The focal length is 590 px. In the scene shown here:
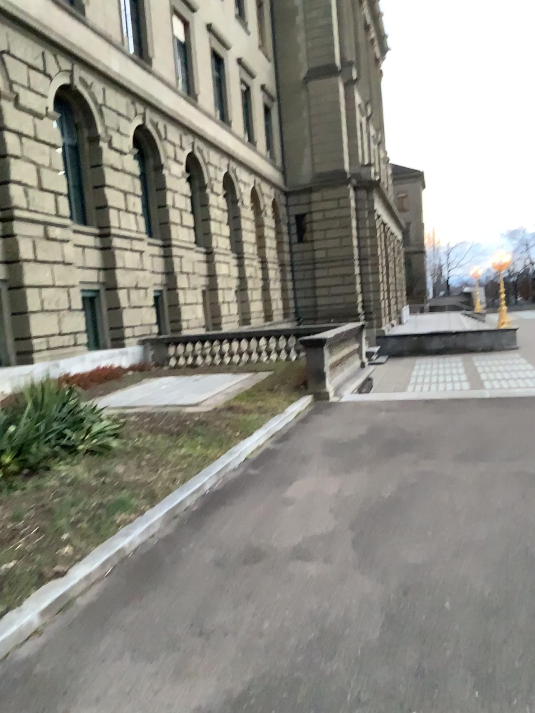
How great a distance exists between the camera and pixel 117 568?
12.2 ft

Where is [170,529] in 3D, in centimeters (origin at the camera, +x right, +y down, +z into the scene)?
(-71, 133, 437)

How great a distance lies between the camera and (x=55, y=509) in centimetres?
445

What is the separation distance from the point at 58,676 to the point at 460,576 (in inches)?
83.1

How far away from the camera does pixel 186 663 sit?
2.64 meters

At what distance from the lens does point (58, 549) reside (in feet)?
12.6

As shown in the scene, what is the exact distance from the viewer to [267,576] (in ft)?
11.3

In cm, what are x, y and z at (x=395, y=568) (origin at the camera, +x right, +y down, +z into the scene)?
(75, 128, 344)

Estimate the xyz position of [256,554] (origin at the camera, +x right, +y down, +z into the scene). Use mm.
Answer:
(-64, 1315, 3783)

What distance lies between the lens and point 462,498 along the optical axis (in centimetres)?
458

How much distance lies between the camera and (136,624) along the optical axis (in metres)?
3.01

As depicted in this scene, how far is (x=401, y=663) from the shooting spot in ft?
8.35

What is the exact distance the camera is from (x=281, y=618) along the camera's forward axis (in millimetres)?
2959

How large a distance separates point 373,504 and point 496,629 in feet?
6.18
